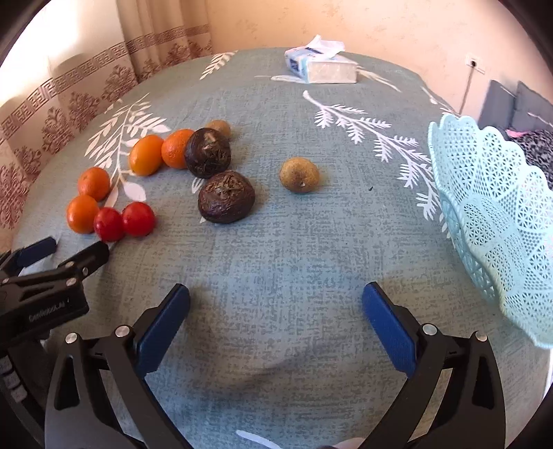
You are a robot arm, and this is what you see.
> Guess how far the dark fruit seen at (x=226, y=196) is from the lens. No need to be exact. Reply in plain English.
About 130 mm.
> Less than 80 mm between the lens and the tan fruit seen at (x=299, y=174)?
No
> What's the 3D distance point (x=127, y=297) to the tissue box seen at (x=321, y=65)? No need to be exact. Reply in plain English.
Around 374 mm.
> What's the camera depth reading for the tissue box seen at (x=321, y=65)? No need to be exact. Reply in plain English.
It's 256 mm away.
